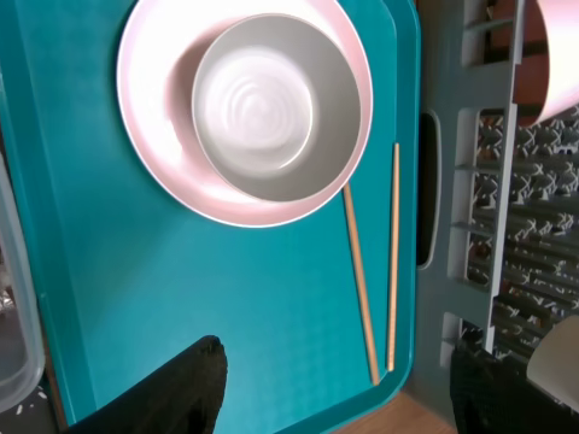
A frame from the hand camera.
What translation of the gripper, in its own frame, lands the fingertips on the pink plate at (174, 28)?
4.3 in to the left, 2.8 in up, 8.3 in forward
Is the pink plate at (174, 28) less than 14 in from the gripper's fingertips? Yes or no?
yes
